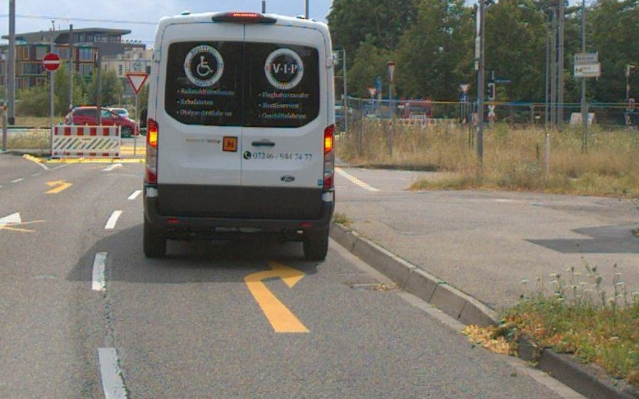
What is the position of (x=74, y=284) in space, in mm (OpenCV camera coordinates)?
(-2198, 728, 11903)

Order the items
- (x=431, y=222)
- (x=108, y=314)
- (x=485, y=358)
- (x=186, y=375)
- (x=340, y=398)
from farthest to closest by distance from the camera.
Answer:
(x=431, y=222) → (x=108, y=314) → (x=485, y=358) → (x=186, y=375) → (x=340, y=398)

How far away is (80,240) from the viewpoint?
51.5 ft

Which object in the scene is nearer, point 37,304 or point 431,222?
point 37,304

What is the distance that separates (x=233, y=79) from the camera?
13010 mm

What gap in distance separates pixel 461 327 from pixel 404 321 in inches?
16.9

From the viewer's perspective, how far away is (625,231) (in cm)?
1629

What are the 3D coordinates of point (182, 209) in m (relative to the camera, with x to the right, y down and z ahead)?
(-1.34, 0.10, 12.98)

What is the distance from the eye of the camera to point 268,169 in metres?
13.0

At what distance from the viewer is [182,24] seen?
42.7ft

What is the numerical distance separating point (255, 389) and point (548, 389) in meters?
1.71

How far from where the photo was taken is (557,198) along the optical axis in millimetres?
22762

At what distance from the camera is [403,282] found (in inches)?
502

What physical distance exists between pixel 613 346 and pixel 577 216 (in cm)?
1066

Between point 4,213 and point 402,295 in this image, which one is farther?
point 4,213

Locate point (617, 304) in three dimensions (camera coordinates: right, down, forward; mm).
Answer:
(2030, 682, 9179)

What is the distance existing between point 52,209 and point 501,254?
8.83 metres

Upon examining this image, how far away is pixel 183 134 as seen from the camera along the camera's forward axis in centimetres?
1295

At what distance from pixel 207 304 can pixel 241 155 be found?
2.43 meters

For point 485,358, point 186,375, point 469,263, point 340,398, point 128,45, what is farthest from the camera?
point 128,45

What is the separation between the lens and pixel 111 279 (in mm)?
12297

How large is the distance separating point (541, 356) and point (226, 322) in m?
2.52
